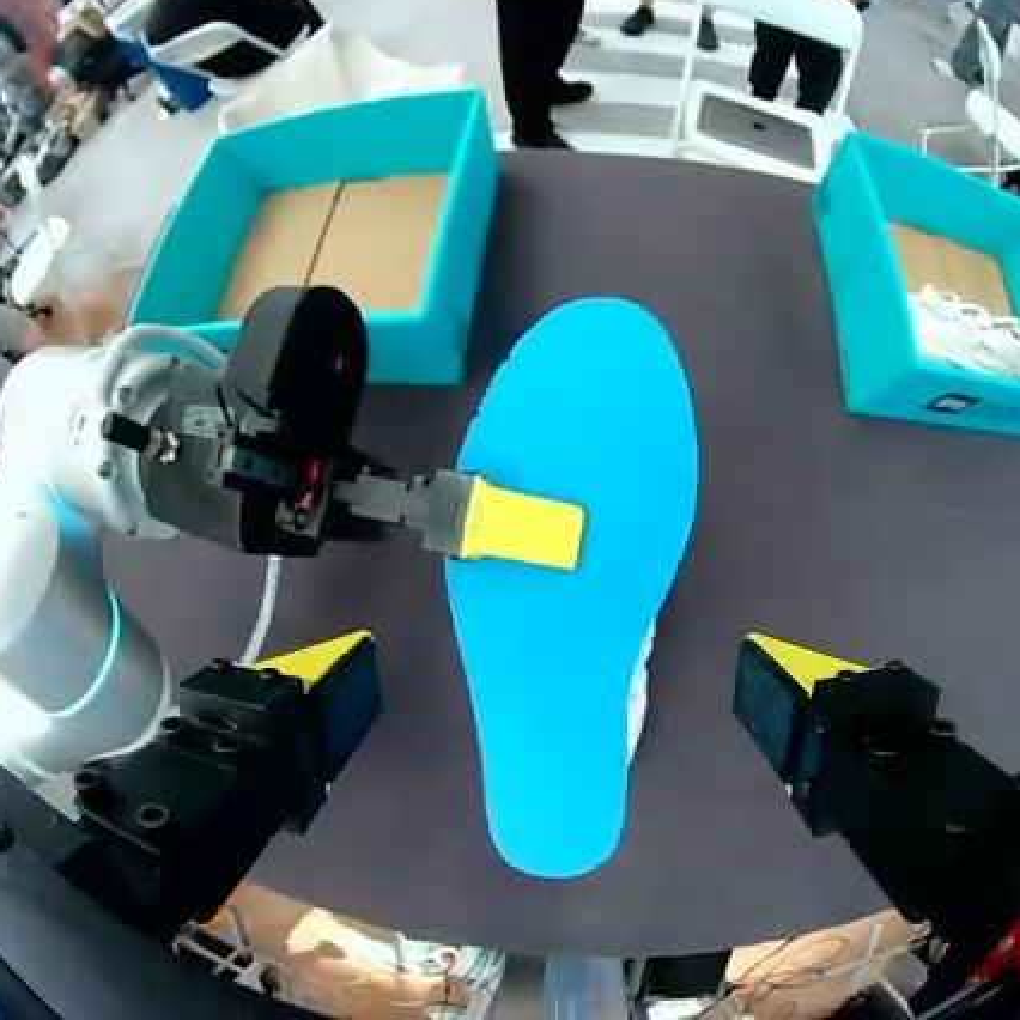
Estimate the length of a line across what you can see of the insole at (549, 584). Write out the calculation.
Actual span ≈ 7.7 cm
Endpoints: (447, 573), (663, 598)
Span in pixels = √((663 - 447)² + (598 - 573)²) = 217 px
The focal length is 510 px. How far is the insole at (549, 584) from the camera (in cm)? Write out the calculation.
Distance = focal length · actual span / span in pixels = 510 · 7.7 / 217 = 18.1 cm
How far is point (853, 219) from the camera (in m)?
0.432
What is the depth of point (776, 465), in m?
0.474
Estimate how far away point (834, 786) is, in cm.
6.4
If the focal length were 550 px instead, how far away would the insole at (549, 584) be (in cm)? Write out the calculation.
Distance = focal length · actual span / span in pixels = 550 · 7.7 / 217 = 19.5 cm
